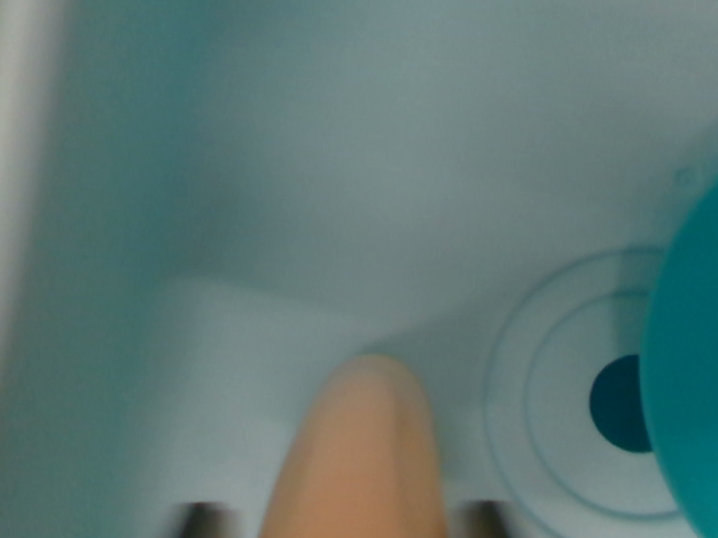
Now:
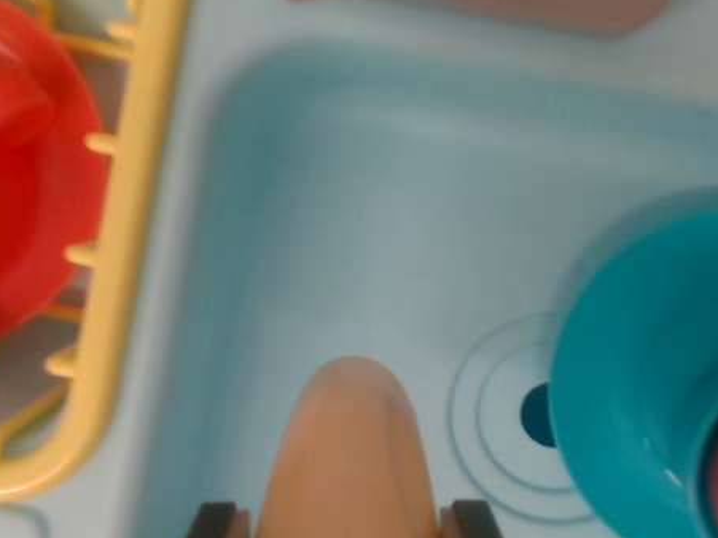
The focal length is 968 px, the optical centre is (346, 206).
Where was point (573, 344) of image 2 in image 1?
[675, 295]
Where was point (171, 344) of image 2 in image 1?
[23, 283]
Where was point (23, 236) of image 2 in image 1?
out of view
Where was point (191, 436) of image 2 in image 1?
[84, 438]
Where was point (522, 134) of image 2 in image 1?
out of view
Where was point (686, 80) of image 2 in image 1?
out of view
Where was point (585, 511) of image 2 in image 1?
out of view
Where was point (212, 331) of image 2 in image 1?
[116, 274]
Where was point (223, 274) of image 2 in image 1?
[132, 184]
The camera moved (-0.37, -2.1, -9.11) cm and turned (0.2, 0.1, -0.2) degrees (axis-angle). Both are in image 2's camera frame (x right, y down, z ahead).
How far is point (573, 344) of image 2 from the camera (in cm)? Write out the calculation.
In image 1: (675, 295)
Lens distortion: small
With the camera's turn undone = (675, 295) rotated by (-0.2, -0.1, 0.2) degrees = (673, 299)
Disparity in x = 673 - 573 = 100 px
Pixels from centre = 673 - 346 = 327 px
Depth = (focal length * move right - pixels from centre * move ahead) / disparity = (968 * (-0.37) - 327 * (-9.11)) / 100 = (-358.16 - (-2978.97)) / 100 = 2620.81 / 100 = 26.2 cm
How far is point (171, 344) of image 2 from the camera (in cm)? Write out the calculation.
In image 1: (23, 283)
Lens distortion: small
With the camera's turn undone = (23, 283) rotated by (-0.2, -0.1, 0.2) degrees = (21, 285)
Disparity in x = 21 - 171 = -150 px
Pixels from centre = 21 - 346 = -325 px
Depth = (focal length * move right - pixels from centre * move ahead) / disparity = (968 * (-0.37) - (-325) * (-9.11)) / (-150) = (-358.16 - 2960.75) / (-150) = -3318.91 / (-150) = 22.1 cm
